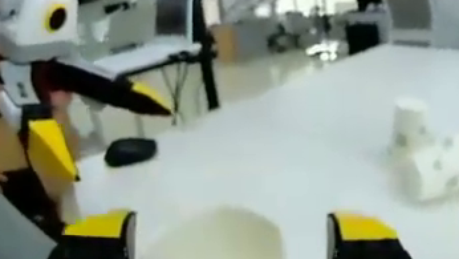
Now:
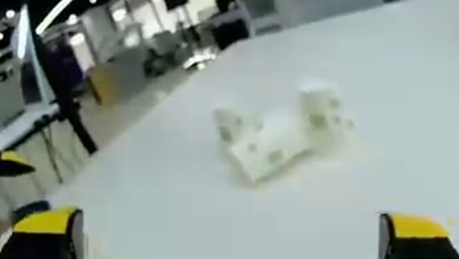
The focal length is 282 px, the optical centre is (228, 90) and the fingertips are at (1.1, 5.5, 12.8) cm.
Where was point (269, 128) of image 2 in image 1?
[458, 149]
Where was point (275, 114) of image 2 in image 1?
out of view
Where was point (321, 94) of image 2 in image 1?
out of view
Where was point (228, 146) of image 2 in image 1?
[405, 154]
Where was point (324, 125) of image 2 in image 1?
out of view
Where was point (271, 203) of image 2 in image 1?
[437, 229]
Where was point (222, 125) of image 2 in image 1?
[400, 128]
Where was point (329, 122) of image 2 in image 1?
out of view
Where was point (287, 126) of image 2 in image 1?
out of view
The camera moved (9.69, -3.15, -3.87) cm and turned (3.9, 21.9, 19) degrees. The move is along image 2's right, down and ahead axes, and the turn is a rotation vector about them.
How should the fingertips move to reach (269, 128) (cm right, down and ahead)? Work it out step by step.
Match in image 1: (458, 149)
Lens distortion: too large to triangulate
Depth ≈ 30.9 cm
Right of the camera = (x − centre x) × depth ÷ focal length = (269 − 228) × 30.9 ÷ 282 = 4.5 cm
Down from the camera = (y − centre y) × depth ÷ focal length = (128 − 90) × 30.9 ÷ 282 = 4.2 cm
From the fingertips = (right, down, depth) − fingertips = (4.5, 4.2, 30.9) − (1.1, 5.5, 12.8) = (3.4, -1.3, 18.1) cm
Between the fingers? no
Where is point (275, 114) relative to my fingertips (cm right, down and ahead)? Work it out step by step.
Match in image 1: out of view, so can't triangulate
Depth ≈ 32.1 cm
Right of the camera = (x − centre x) × depth ÷ focal length = (275 − 228) × 32.1 ÷ 282 = 5.4 cm
Down from the camera = (y − centre y) × depth ÷ focal length = (114 − 90) × 32.1 ÷ 282 = 2.7 cm
From the fingertips = (right, down, depth) − fingertips = (5.4, 2.7, 32.1) − (1.1, 5.5, 12.8) = (4.3, -2.8, 19.3) cm
Between the fingers? no
